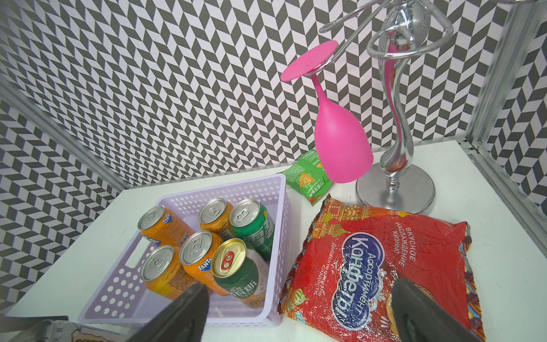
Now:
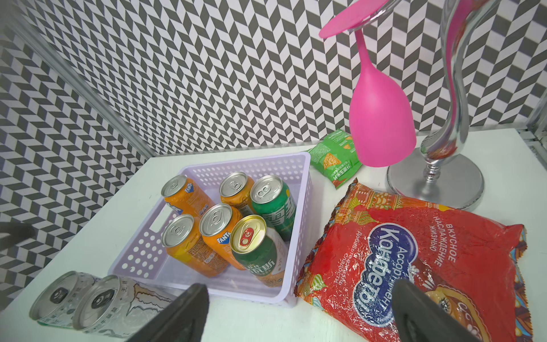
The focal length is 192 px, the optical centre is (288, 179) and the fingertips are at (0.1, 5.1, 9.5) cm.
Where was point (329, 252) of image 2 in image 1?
[308, 266]
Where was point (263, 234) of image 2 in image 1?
[243, 256]
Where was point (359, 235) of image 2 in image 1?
[334, 246]
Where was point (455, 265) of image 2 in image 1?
[416, 263]
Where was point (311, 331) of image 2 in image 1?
out of view
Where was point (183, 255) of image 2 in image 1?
[163, 287]
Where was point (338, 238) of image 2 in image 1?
[316, 252]
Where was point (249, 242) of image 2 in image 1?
[230, 265]
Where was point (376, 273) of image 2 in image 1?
[351, 280]
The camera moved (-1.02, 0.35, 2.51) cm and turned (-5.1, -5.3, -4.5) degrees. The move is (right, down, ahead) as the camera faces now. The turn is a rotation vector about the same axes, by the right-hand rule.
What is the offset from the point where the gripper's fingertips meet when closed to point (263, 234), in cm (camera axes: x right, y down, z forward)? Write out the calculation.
Match in image 1: (243, 256)
Lens distortion: small
Corrected for the turn = (243, 256) rotated by (5.1, 5.3, 4.5) degrees = (257, 233)
Parallax in x = 257 - 263 = -6 px, too small to triangulate
Estimated depth: about 25.5 cm
Right of the camera: about -3.4 cm
Down from the camera: about 6.9 cm
Offset = (right, down, depth) - fingertips = (-3.4, 6.9, 25.5) - (0.1, 5.1, 9.5) = (-3.5, 1.8, 16.0) cm
Would the fingertips close on that exact spot? no
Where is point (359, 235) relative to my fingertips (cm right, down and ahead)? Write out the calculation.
Match in image 1: (334, 246)
Lens distortion: small
Corrected for the turn = (334, 246) rotated by (5.1, 5.3, 4.5) degrees = (347, 233)
Parallax in x = 347 - 359 = -12 px
Pixels from centre = 347 - 288 = 59 px
Depth = (focal length * move right - pixels from centre * move ahead) / parallax = (192 * (-1.02) - 59 * 2.51) / (-12) = (-195.84 - 148.09) / (-12) = -343.93 / (-12) = 28.7 cm
Right of the camera: about 10.6 cm
Down from the camera: about 7.8 cm
Offset = (right, down, depth) - fingertips = (10.6, 7.8, 28.7) - (0.1, 5.1, 9.5) = (10.5, 2.7, 19.2) cm
Would the fingertips close on that exact spot? no
